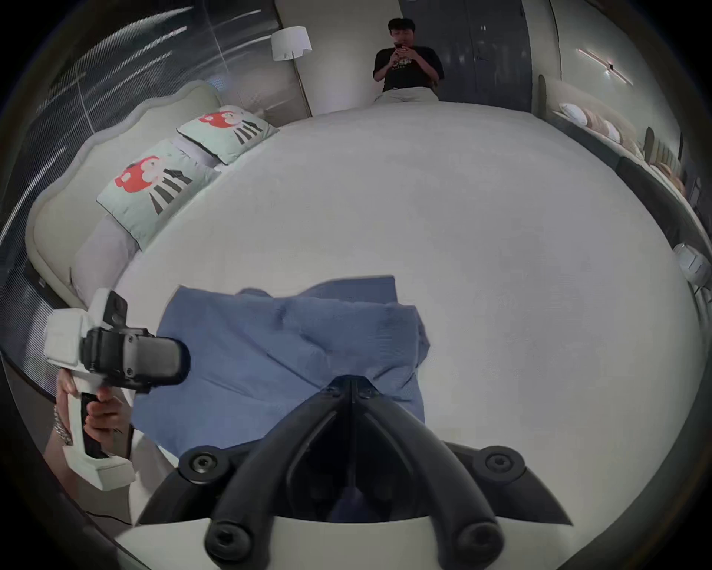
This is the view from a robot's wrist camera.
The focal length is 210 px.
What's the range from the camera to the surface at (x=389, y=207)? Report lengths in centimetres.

approx. 24.9 centimetres

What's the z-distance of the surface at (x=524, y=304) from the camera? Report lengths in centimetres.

approx. 14.0 centimetres

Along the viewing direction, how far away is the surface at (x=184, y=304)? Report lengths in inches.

approx. 9.0 inches

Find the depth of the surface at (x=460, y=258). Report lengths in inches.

approx. 7.2 inches

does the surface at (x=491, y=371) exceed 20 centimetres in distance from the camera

no

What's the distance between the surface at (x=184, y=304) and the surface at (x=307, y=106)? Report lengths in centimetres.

approx. 291.6 centimetres

